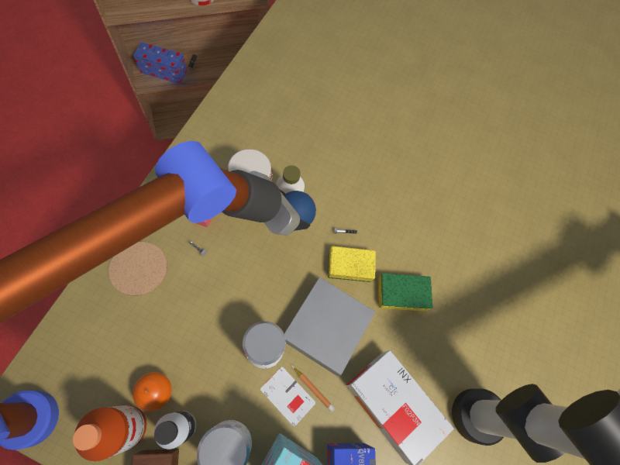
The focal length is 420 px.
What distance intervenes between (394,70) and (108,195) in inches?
51.62

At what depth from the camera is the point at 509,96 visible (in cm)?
101.9

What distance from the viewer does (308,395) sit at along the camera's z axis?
72.9 centimetres

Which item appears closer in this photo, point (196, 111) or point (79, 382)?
point (79, 382)

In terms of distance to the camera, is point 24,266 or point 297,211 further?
point 297,211

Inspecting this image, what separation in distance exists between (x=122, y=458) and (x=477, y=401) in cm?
59.6

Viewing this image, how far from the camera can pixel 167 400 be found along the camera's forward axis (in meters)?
0.675

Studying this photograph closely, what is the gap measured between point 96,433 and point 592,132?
117.7 centimetres

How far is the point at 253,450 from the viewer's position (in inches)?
27.20

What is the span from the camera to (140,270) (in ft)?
2.543

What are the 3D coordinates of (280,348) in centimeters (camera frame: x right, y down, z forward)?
(-4.6, 17.7, 63.6)

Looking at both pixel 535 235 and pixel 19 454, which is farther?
pixel 19 454

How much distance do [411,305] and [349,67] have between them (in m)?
0.587

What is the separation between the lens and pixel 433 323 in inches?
31.40

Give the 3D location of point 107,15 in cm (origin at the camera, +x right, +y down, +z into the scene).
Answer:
(-62.9, -67.2, 129.1)

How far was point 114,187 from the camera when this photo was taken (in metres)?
1.772

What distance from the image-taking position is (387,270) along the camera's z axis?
827mm

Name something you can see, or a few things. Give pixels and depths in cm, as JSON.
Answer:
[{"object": "coaster", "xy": [138, 269], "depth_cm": 77.6}, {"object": "bottle", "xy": [174, 429], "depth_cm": 58.4}, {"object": "card", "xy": [287, 396], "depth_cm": 72.5}, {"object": "box", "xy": [328, 326], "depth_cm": 73.2}]
